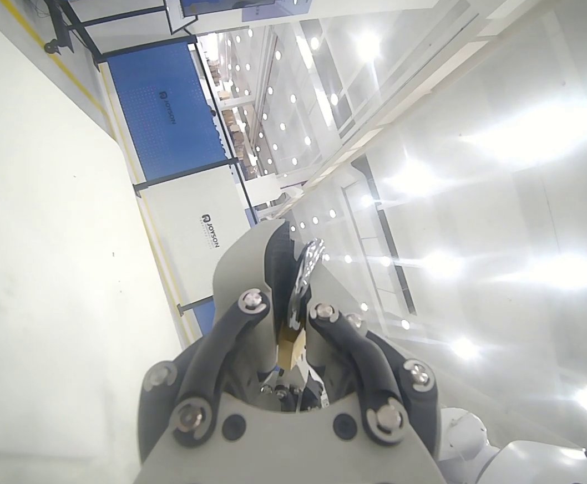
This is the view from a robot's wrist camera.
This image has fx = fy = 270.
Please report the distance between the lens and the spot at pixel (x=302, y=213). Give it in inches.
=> 285.8 in
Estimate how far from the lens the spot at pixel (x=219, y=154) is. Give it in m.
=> 3.072 m
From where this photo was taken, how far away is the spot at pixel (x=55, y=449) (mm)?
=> 197 mm
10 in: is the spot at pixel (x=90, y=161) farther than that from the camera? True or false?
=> True
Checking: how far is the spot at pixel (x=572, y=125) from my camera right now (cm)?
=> 298.0 cm
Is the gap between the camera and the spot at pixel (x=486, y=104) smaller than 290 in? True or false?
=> True
